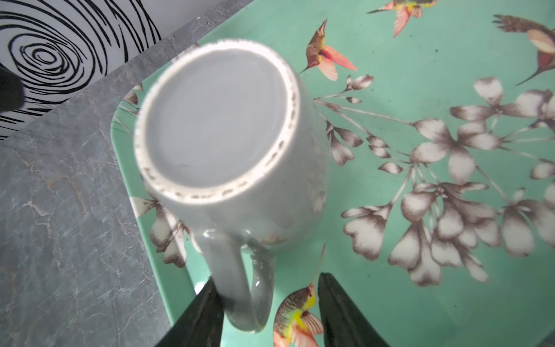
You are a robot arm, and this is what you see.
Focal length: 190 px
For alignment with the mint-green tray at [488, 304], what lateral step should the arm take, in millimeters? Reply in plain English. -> My estimate is 125 millimetres right.
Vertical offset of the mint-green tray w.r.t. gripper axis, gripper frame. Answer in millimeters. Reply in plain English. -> Move 25 millimetres down.
